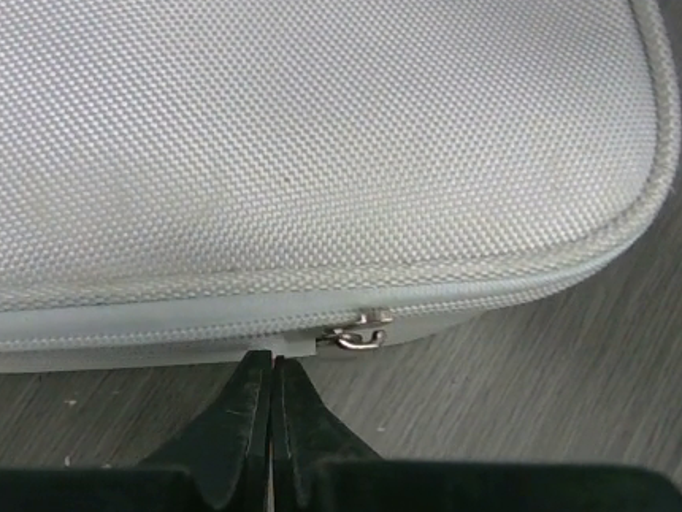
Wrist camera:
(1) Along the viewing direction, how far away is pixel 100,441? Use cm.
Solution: It's about 18.9 centimeters away.
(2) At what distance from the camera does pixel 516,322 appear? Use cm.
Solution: The depth is 22.6 centimeters.
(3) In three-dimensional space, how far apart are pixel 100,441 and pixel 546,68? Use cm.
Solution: Just about 16.4 centimeters.
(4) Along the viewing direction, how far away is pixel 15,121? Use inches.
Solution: Close to 4.6 inches.
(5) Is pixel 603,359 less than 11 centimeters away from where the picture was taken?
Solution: no
